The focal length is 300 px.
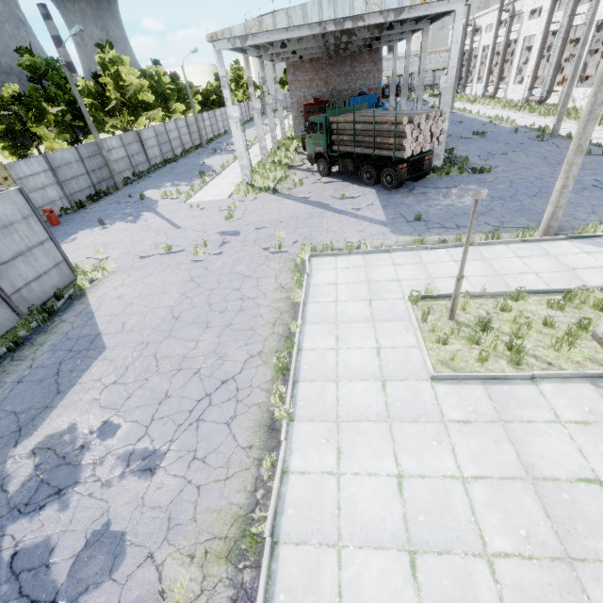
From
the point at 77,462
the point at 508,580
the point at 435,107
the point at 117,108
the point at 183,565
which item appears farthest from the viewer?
the point at 435,107

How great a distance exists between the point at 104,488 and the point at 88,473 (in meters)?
0.56

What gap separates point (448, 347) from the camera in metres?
7.20

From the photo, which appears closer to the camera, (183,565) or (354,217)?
(183,565)

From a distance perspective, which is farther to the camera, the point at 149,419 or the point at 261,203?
the point at 261,203

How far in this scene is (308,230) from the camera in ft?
45.6

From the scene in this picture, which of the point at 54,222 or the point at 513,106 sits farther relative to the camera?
the point at 513,106

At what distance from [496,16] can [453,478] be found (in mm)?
66660

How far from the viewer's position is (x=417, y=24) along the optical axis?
2100cm

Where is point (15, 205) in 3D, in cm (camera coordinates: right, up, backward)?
(-990, 331, -1044)

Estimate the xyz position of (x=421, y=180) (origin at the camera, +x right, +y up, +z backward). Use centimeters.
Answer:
(713, 719, -1791)

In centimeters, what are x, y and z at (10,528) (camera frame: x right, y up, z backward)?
(-494, -385, -512)

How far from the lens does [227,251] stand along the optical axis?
13133 mm

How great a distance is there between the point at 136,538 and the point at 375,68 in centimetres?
4249

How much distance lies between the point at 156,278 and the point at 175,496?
865 centimetres

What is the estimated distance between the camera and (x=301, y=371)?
23.4ft

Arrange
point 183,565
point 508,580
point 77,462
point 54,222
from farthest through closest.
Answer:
point 54,222 → point 77,462 → point 183,565 → point 508,580

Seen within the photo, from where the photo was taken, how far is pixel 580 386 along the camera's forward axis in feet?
19.6

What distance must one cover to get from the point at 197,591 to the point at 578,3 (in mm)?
50002

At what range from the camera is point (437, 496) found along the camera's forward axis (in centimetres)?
475

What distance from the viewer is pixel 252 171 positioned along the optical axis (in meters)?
23.9

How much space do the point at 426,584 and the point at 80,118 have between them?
1419 inches

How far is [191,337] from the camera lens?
8.64 meters
